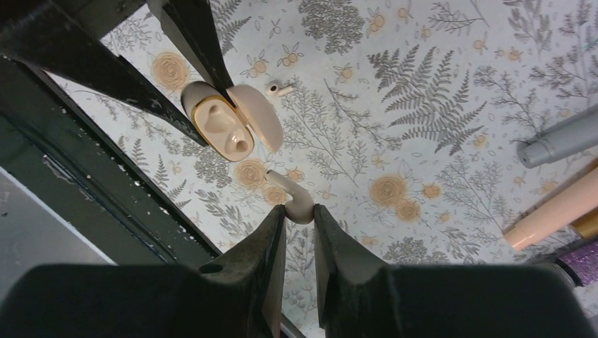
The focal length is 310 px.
Input: How far does the camera sit from the surface at (554,91)? In meters, please. No need to be exact. Number only.
Output: 0.34
Input: Distance of the surface at (275,72) from the lens? In meters, please. No need to be exact. Number only.
Output: 0.33
Input: Is the surface at (246,273) in front of the surface at (328,189), as seen from the camera? True or false?
Output: True
Input: Say the depth of the surface at (269,313). In meters, please. No need to be exact. Number only.
Output: 0.07
Input: How far is the surface at (383,215) from me, looking through this camera? In meters, please. No need to be exact. Number only.
Output: 0.40
Input: Depth reading at the surface at (326,24)? In meters, please. No need to be exact. Number only.
Output: 0.31
